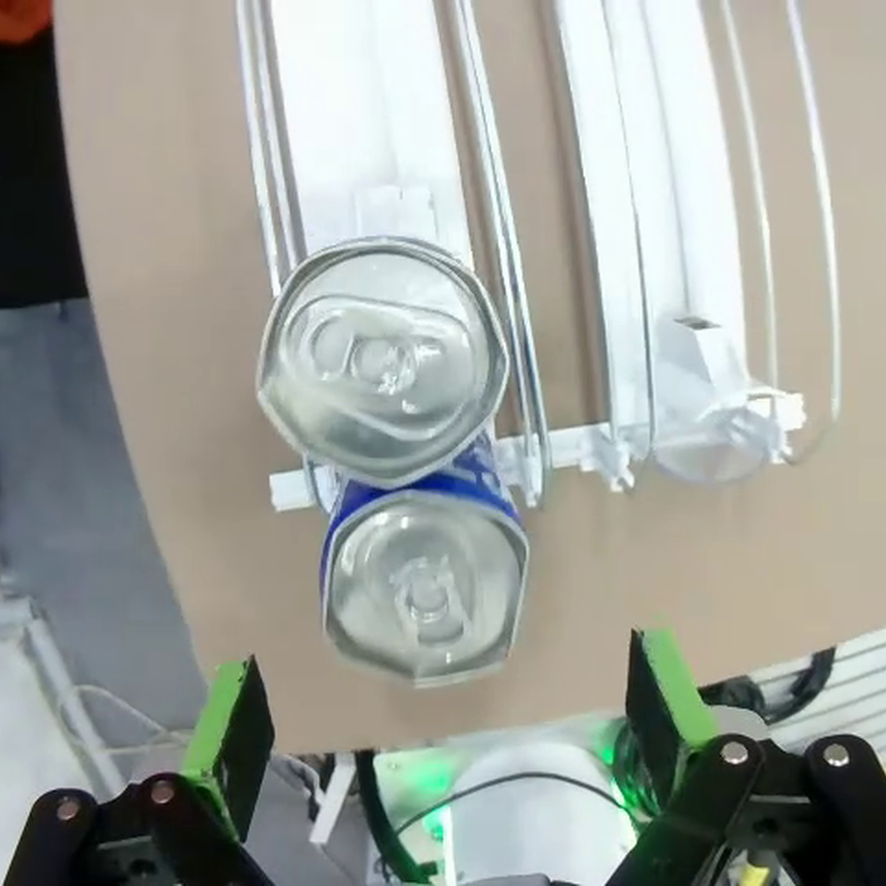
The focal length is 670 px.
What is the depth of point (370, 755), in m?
0.512
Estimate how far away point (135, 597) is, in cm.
132.2
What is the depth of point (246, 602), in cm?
31.1
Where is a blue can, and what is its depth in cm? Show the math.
Location: (423, 576)
Opposite edges: (323, 607), (526, 539)
Span in the image = √((526 - 323)² + (607 - 539)²) = 214 px
Real span ≈ 5.0 cm
Depth = focal length · real span / span in the image = 670 · 5.0 / 214 = 15.7 cm
